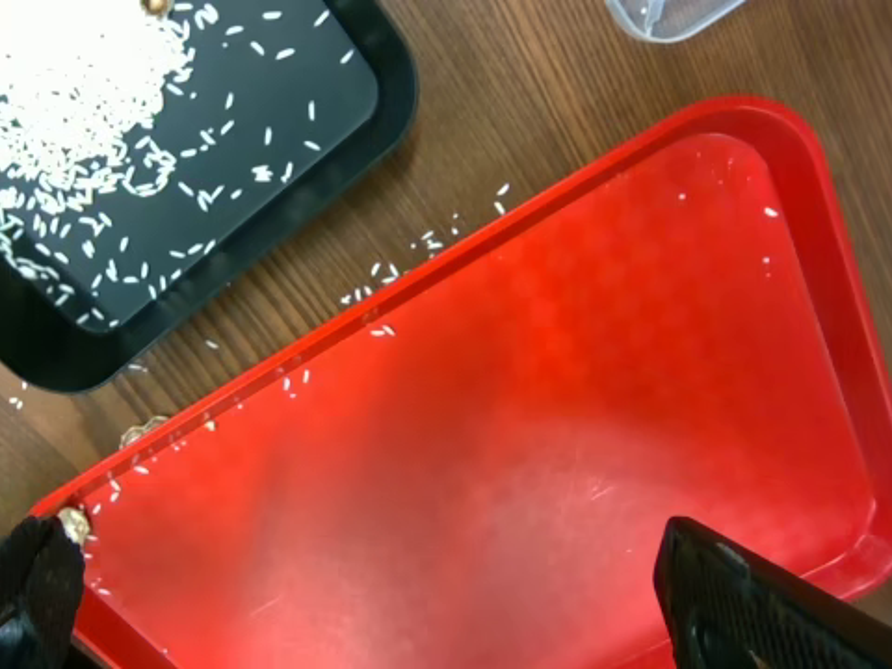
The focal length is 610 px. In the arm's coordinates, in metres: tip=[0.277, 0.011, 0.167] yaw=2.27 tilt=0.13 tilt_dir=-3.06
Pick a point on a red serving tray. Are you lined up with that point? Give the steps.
Red serving tray: at (625, 378)
Going straight down, the gripper lands at: (335, 272)
Error right in the image ~ 0.139 m
Error up in the image ~ -0.053 m
Image right, in the arm's axes = (cos(yaw), sin(yaw)) = (cos(2.27), sin(2.27)) = (-0.644, 0.765)
Image up, in the arm's axes = (-sin(yaw), cos(yaw)) = (-0.765, -0.644)
Move = error right * image right + error up * image up = 0.139 * (-0.644, 0.765) + (-0.053) * (-0.765, -0.644) = (-0.049, 0.140) m
New position = tip + move = (0.277, 0.011) + (-0.049, 0.140) = (0.228, 0.151) m
Distance to move = sqrt((-0.049)**2 + 0.140**2) = 0.148 m
Lined up (within 0.02 m)? 0.148 >= 0.02, so no
